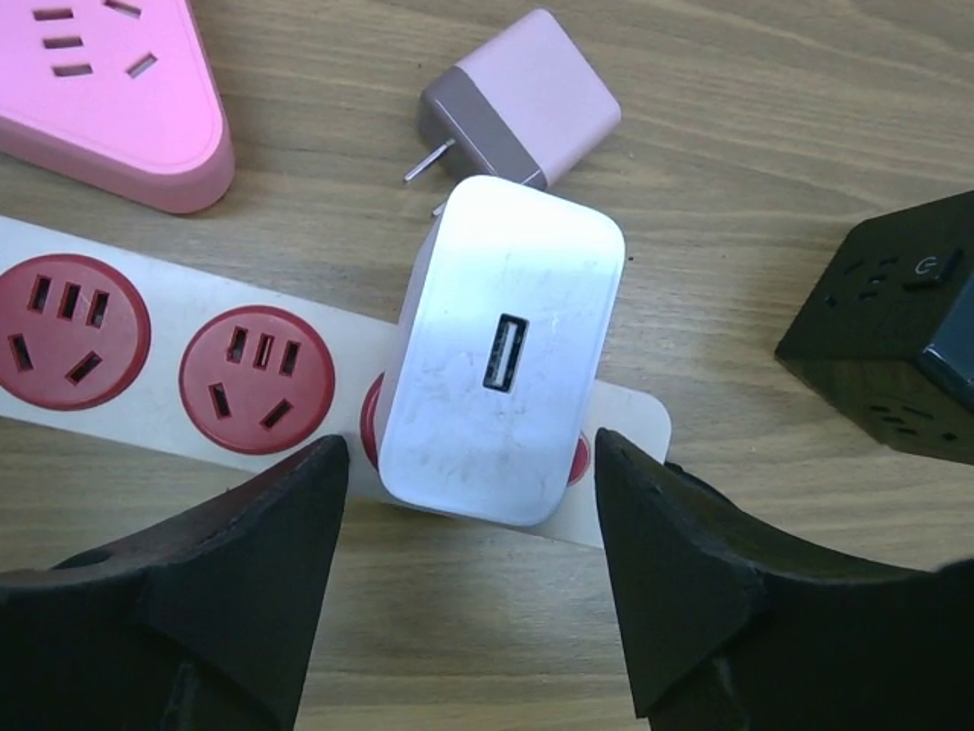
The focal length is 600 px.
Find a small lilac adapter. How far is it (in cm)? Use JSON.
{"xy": [519, 110], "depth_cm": 16.0}
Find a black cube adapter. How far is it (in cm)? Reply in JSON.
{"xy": [880, 338], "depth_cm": 16.5}
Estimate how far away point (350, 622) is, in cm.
18.2
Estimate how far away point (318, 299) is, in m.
0.177
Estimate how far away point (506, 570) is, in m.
0.191
